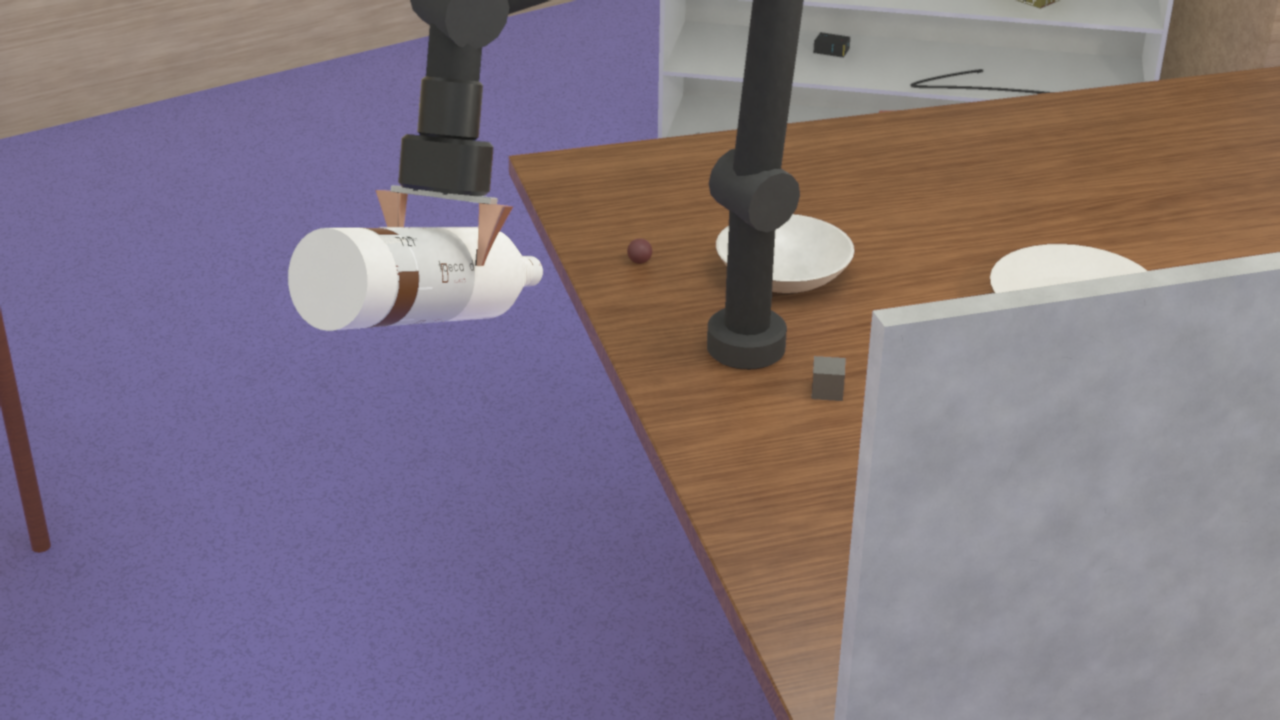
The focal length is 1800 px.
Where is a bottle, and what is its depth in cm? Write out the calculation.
Position in the image: (404, 277)
Edges: (415, 228), (415, 323)
Size in the image = 323 - 228 = 95 px
Real size ≈ 8.5 cm
Depth = focal length * real size / size in the image = 1800 * 8.5 / 95 = 161.1 cm
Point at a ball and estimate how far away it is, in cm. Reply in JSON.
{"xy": [639, 251], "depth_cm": 210.3}
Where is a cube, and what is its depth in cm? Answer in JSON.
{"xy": [828, 378], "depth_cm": 187.1}
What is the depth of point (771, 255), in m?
1.886
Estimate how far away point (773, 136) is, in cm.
180.5
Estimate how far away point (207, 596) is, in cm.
257.4
